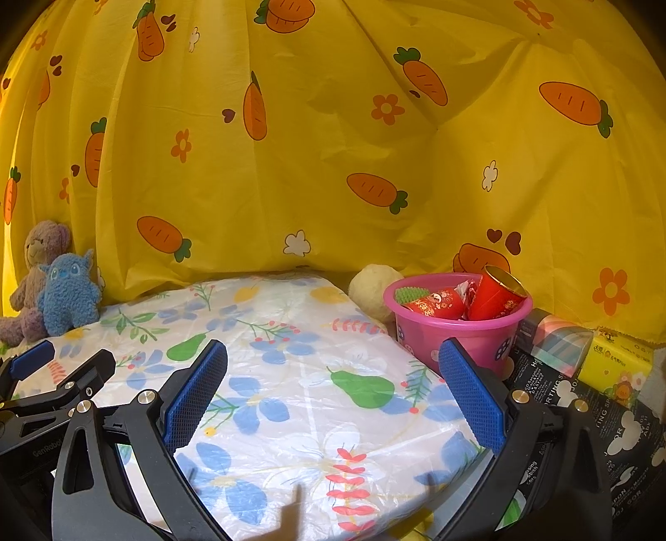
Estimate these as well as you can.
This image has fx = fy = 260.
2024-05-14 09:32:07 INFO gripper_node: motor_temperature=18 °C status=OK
Hey, which is nearer the camera, the floral table cover seen at x=291, y=374 or the yellow carrot curtain seen at x=333, y=145?
Answer: the floral table cover
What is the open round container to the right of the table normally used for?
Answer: It is normally used for holding or carrying items.
which is nearer, the spot at pixel x=313, y=235 or the red paper cup seen at x=497, y=293
Answer: the red paper cup seen at x=497, y=293
So how far away from us is the spot seen at x=374, y=291 in this picture? A rough figure will do.
Answer: about 55 centimetres
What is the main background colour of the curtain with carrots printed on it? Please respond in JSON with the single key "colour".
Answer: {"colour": "yellow"}
depth of the pink bucket seen at x=458, y=328
A rough figure will do.
Answer: about 26 centimetres
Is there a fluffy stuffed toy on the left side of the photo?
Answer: Yes, there are stuffed toys on the left side of the photo.
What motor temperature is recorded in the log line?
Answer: The recorded motor temperature is 18 °C.
